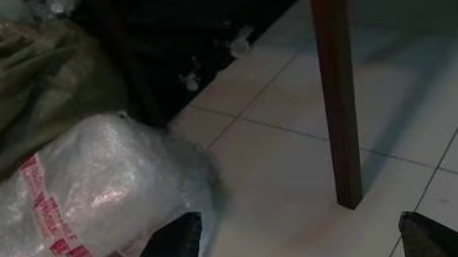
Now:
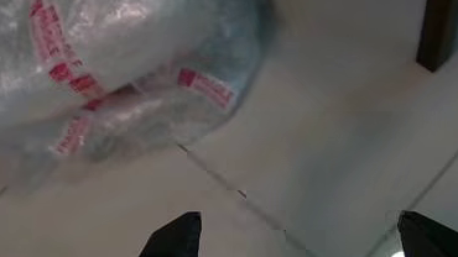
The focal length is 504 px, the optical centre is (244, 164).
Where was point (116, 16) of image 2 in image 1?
[103, 197]
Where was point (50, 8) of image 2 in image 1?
[50, 199]
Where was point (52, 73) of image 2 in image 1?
[52, 248]
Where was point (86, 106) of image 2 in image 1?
out of view
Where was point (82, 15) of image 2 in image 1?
[76, 200]
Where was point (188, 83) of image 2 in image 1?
hidden
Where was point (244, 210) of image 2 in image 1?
out of view
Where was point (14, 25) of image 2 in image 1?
[19, 217]
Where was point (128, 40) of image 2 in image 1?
[112, 214]
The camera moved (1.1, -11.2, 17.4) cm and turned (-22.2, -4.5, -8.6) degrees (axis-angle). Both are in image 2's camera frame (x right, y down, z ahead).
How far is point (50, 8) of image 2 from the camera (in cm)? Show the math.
Same point in image 1: (50, 199)
Lens distortion: small
Without the rotation = (50, 199) rotated by (22.2, 4.5, 8.6) degrees = (96, -28)
Shift in x = 96 - 50 = 46 px
Pixels from centre = 96 - 244 = -148 px
Depth = (focal length × move right - pixels from centre × move ahead) / shift = (504 × 1.1 - (-148) × 17.4) / 46 = (554.4 - (-2575.2)) / 46 = 3129.6 / 46 = 68.0 cm
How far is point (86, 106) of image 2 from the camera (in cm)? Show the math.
Same point in image 1: out of view, so can't triangulate
Depth by eye ≈ 79.0 cm
